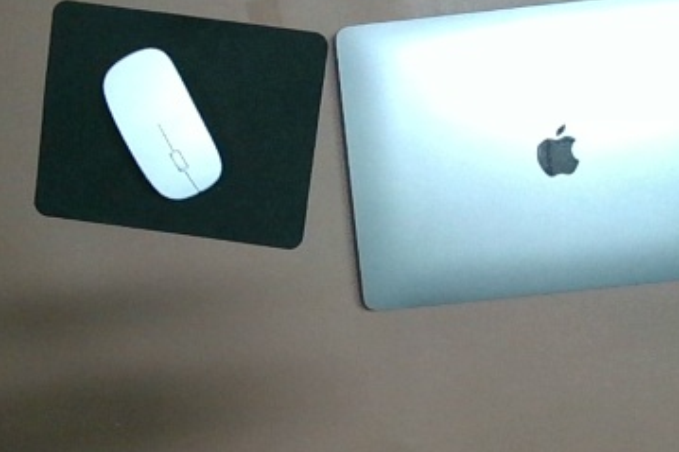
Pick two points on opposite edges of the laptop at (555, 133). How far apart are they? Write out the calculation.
Actual size ≈ 20.9 cm
Edge pixels: (542, 7), (573, 289)
Size in the image = sqrt((573 - 542)^2 + (289 - 7)^2) = 284 px
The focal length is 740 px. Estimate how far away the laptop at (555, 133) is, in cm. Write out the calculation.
Depth = focal length * actual size / size in the image = 740 * 20.9 / 284 = 54.5 cm
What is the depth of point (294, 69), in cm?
54.2
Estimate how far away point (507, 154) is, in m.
0.540
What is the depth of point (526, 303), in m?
0.556
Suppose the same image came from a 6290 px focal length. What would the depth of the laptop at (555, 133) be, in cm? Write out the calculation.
Depth = focal length * actual size / size in the image = 6290 * 20.9 / 284 = 462.9 cm
